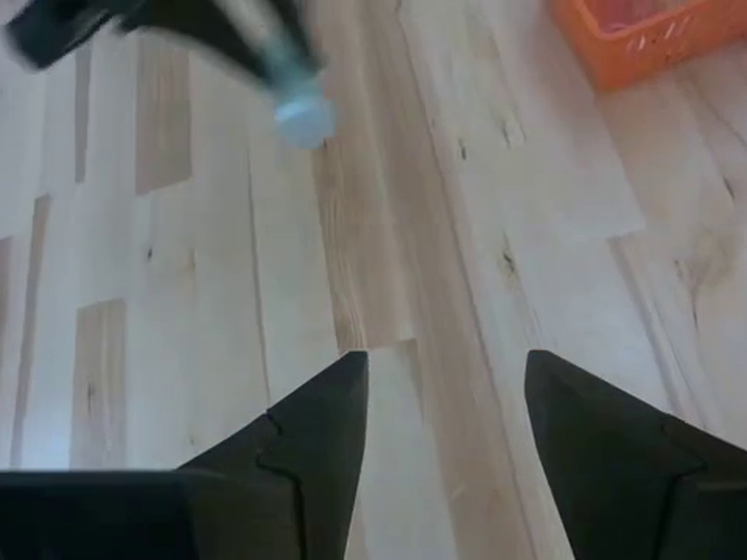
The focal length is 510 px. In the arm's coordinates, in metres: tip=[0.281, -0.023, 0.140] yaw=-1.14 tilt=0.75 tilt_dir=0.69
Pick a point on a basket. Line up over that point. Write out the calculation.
Basket: at (632, 38)
Going straight down, the gripper lands at: (493, 425)
Error right in the image ≈ 0.083 m
Error up in the image ≈ 0.178 m
Image right, in the arm's axes = (cos(yaw), sin(yaw)) = (cos(-1.14), sin(-1.14)) = (0.418, -0.909)
Image up, in the arm's axes = (-sin(yaw), cos(yaw)) = (0.909, 0.418)
Move = error right × image right + error up × image up = 0.083 × (0.418, -0.909) + 0.178 × (0.909, 0.418) = (0.196, -0.001) m
New position = tip + move = (0.281, -0.023) + (0.196, -0.001) = (0.477, -0.024) m
Length of the move = √(0.196² + (-0.001)²) = 0.196 m
Lined up to begin with (within 0.02 m)? 0.196 ≥ 0.02, so no
